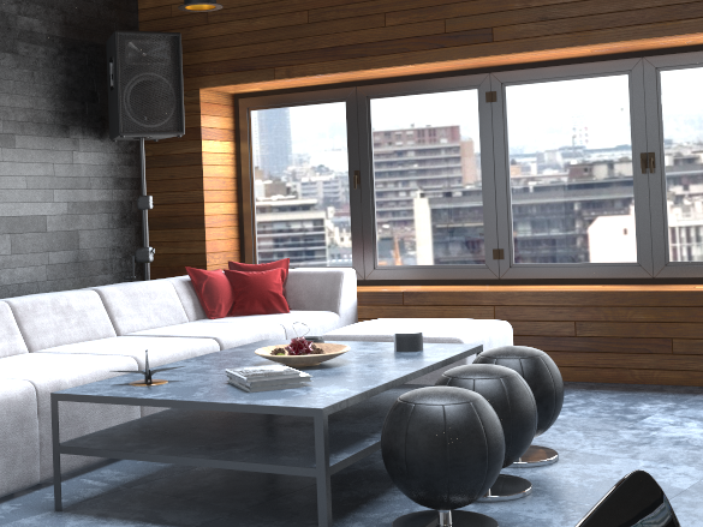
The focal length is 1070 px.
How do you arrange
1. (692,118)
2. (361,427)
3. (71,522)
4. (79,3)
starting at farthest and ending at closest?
(79,3), (692,118), (361,427), (71,522)

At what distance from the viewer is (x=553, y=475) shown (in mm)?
4224

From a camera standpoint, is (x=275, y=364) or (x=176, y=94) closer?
(x=275, y=364)

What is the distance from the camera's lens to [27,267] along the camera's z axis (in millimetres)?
6502

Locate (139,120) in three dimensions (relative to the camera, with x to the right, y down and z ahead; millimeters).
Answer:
(-1389, -938, 6889)

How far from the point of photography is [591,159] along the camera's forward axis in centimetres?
673

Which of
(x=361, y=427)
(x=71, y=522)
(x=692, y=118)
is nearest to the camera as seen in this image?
(x=71, y=522)

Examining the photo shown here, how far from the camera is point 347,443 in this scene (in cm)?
379

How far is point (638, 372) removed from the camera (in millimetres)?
6231

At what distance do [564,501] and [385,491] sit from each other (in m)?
0.65

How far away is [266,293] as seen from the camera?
259 inches

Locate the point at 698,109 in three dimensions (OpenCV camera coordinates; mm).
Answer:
(2065, -920, 6443)

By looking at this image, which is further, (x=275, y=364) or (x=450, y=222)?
(x=450, y=222)

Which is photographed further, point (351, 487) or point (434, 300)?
point (434, 300)

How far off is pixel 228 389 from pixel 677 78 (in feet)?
12.8

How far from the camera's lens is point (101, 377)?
14.9 ft

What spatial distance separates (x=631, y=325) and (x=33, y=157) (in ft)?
12.3

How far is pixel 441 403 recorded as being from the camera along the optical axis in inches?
134

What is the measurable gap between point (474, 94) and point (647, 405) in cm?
242

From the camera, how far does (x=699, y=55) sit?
6.40 m

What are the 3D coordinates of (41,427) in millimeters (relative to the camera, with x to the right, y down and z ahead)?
(-1229, 653, 4210)

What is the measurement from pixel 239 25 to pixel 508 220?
7.37 feet

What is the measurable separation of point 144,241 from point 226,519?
3.61 m
